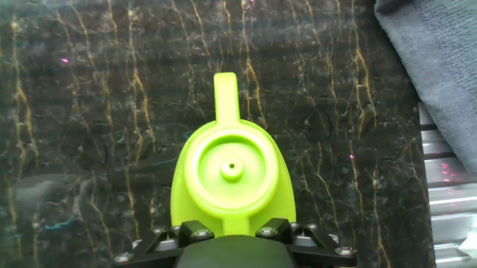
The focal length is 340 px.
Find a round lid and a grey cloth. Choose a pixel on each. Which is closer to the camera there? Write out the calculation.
Round lid: at (231, 167), depth ≈ 28.3 cm
Grey cloth: at (429, 26), depth ≈ 44.7 cm
Comparison: 28.3 < 44.7
Closer to the camera: round lid
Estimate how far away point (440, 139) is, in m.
0.461
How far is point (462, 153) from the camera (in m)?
0.438
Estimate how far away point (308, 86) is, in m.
0.451
